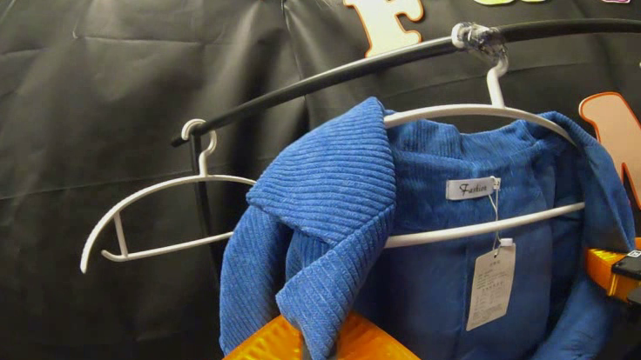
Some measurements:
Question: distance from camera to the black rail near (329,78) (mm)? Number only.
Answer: 248

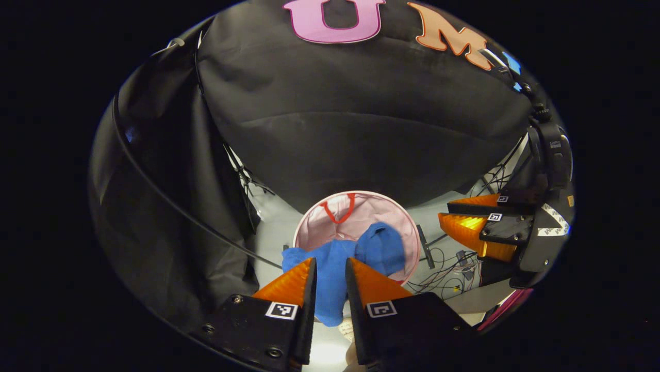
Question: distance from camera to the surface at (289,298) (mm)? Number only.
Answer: 75

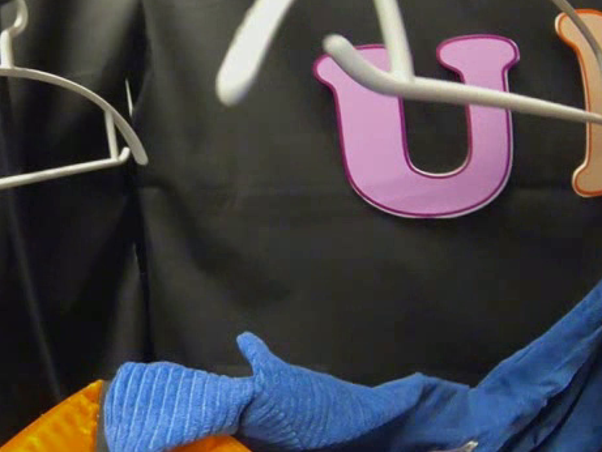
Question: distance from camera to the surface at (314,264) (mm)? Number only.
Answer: 680

